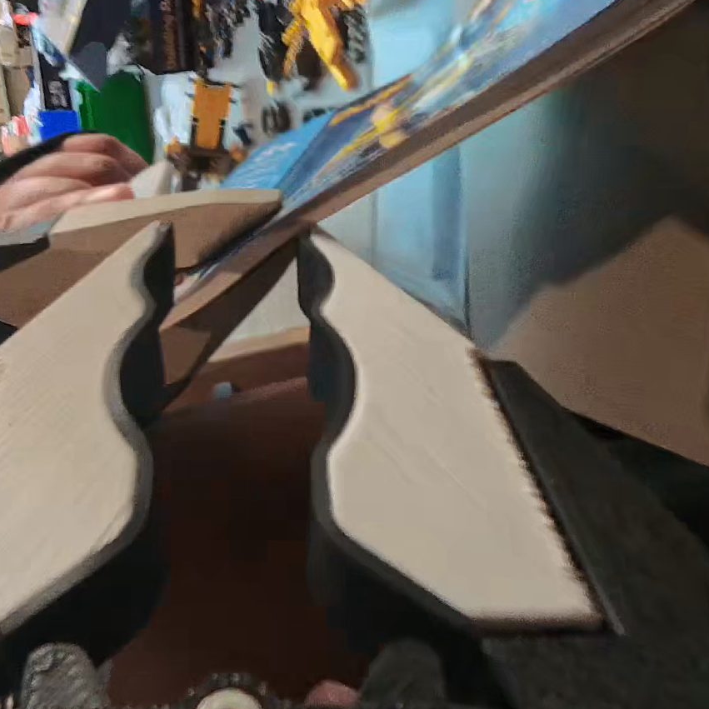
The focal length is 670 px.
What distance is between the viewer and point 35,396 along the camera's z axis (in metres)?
0.08

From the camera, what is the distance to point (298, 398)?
1.157 ft

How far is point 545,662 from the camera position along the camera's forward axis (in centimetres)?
6.7

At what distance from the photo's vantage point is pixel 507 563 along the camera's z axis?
75mm

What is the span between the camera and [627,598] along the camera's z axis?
7.4cm

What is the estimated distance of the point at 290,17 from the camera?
1.715 ft

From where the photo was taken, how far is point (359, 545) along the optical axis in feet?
0.24
